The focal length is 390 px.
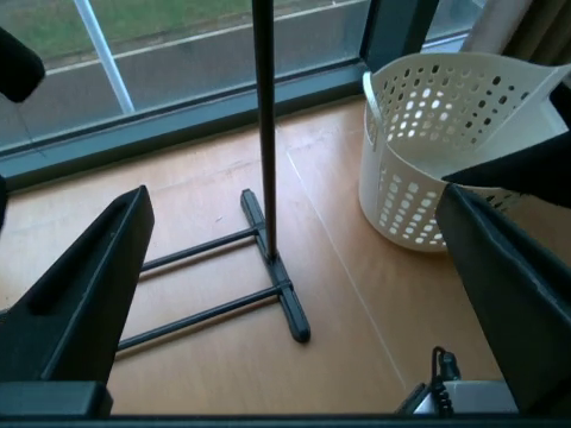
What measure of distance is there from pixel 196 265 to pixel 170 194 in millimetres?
237

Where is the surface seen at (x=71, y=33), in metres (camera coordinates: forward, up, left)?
(0.887, 0.426, 0.504)

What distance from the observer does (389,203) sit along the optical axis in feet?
2.81

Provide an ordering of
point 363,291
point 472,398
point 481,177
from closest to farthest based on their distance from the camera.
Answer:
point 472,398 < point 481,177 < point 363,291

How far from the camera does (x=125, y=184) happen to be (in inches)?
42.59

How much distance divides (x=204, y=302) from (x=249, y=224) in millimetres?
234

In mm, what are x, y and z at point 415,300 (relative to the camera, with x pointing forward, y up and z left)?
(921, -202, -304)

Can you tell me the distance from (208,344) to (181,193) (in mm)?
425

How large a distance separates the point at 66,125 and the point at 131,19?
0.37 metres

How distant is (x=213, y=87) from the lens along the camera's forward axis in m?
1.17

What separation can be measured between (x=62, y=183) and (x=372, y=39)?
3.329 ft

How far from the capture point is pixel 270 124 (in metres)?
0.56

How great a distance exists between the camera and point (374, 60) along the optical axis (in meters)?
1.22

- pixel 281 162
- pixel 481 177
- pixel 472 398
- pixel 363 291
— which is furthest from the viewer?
pixel 281 162

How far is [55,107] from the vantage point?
1.02 m

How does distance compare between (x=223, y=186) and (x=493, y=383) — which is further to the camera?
(x=223, y=186)

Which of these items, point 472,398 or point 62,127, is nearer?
point 472,398

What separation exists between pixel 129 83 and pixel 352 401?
0.97 m

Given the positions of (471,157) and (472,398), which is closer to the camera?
(472,398)

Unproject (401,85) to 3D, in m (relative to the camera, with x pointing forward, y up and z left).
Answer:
(0.924, 0.305, -0.272)

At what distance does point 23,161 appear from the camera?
1045 mm

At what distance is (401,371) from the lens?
838mm

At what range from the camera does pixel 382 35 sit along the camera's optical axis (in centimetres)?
113.7
